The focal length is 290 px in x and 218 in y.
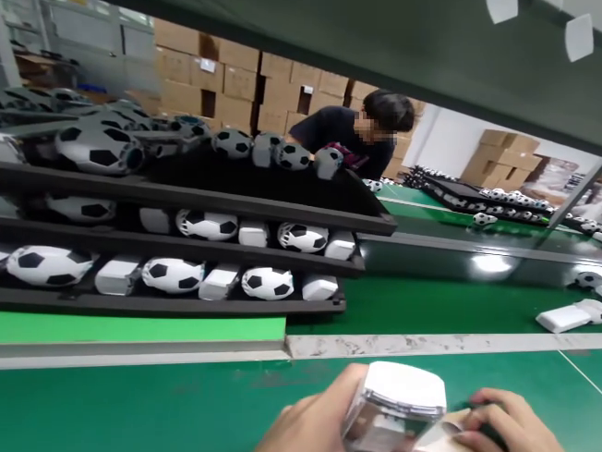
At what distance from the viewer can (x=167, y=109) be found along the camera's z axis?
5.046 m

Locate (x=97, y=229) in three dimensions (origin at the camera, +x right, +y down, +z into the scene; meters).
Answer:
(-0.204, 0.008, 0.376)

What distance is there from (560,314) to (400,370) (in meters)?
0.508

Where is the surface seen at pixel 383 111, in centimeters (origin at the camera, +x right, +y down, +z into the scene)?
(31.2, -56.9, 107.5)

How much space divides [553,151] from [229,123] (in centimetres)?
636.7

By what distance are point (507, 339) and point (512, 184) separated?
21.080 feet

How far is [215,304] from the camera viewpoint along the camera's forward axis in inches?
14.45

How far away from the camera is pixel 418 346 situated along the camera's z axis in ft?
1.168

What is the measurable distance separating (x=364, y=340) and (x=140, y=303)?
26.3 cm

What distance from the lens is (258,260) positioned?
1.182ft

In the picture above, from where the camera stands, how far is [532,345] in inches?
14.15

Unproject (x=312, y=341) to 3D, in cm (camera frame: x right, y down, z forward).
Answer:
(1.5, 19.4, 36.3)

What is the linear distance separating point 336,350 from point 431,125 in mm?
6435

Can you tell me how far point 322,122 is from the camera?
1.296 metres

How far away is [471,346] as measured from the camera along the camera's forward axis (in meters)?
0.356

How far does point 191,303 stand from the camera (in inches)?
14.36

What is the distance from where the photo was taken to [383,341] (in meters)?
0.362
